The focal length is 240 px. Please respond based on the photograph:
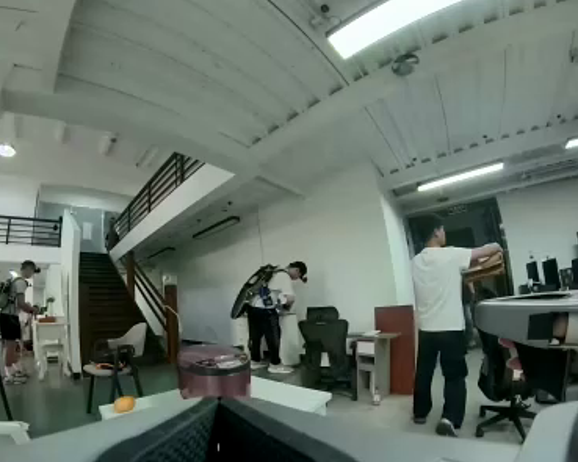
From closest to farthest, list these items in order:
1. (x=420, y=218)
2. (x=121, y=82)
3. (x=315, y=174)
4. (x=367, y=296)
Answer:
(x=121, y=82) → (x=367, y=296) → (x=315, y=174) → (x=420, y=218)

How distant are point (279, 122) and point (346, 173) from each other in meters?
1.328

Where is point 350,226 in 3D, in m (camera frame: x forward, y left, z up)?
(3.212, -0.792, 0.070)

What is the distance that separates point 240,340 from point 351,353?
160.6cm

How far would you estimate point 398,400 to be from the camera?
2.157 meters

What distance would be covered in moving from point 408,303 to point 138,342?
331.7 centimetres

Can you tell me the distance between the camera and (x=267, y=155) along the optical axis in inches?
102.77

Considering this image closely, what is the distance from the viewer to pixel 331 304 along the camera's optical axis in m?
3.124

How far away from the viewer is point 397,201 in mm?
4288

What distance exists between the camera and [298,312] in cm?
334.9

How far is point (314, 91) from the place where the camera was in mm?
2070

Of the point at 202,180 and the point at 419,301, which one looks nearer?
the point at 419,301

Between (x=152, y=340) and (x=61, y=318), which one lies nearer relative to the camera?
(x=61, y=318)

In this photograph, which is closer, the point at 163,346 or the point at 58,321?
the point at 58,321

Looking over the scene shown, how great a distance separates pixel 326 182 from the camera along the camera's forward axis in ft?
11.500

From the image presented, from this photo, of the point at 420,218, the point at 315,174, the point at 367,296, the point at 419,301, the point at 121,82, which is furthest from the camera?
the point at 420,218

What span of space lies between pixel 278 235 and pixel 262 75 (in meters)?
2.393

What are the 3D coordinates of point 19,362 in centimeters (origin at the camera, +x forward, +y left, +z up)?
(137.1, 331.2, -155.5)

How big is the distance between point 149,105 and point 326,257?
2.687m

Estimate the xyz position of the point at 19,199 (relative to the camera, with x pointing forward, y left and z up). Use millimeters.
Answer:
(3581, 6611, 1279)

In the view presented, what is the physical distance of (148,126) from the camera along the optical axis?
1634mm

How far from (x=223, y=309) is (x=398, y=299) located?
2.999m

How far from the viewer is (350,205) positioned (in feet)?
10.706
